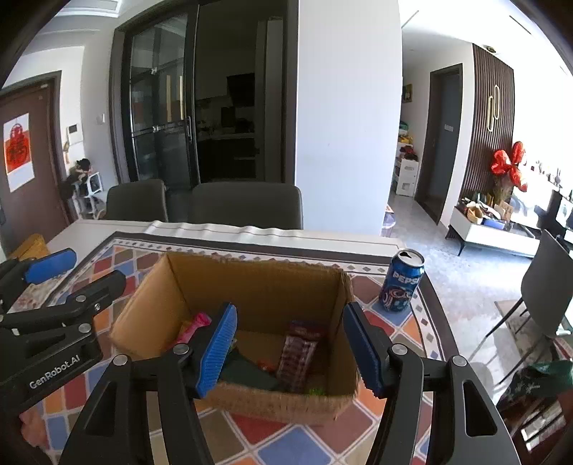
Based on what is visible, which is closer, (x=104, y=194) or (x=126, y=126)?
(x=126, y=126)

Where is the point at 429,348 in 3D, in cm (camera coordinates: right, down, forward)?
(23.9, 17.4, 29.1)

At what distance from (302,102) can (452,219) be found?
1.955 meters

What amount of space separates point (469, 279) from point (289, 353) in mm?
2001

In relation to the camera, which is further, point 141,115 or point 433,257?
point 433,257

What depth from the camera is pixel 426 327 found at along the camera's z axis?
32.8 cm

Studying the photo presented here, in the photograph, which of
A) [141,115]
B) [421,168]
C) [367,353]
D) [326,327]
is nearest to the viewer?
[367,353]

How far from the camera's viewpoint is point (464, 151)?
1.611m

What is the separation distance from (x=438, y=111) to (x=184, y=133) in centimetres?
318.2

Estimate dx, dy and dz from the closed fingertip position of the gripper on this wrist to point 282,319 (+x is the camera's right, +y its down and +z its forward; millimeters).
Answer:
(-12, 66, 170)

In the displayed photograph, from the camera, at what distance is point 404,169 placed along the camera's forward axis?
288.7 cm

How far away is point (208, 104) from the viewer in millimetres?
2846

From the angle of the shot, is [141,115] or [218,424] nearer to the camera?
[218,424]

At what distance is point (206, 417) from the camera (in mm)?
209

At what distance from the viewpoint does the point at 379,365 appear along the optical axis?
6.8 centimetres

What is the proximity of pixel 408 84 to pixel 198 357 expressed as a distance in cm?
442.9

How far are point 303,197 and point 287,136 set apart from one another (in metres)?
0.396

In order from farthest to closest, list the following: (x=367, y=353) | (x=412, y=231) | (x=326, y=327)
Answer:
1. (x=412, y=231)
2. (x=326, y=327)
3. (x=367, y=353)

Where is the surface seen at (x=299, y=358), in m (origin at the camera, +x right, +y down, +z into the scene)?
(0.012, 0.139, 0.250)

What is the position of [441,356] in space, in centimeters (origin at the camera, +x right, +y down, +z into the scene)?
(25.7, 18.6, 27.4)

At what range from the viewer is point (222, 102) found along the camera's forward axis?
282.1 cm

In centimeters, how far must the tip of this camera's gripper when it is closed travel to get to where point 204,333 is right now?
5.8

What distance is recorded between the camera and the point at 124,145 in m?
1.349

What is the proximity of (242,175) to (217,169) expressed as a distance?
16.91 inches

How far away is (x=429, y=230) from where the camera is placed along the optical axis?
2204mm

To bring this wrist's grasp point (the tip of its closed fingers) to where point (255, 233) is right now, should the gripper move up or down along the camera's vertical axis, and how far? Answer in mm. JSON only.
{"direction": "up", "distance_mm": 71}

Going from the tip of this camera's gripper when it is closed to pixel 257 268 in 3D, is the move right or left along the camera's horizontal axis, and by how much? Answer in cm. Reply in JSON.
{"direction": "left", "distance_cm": 3.8}
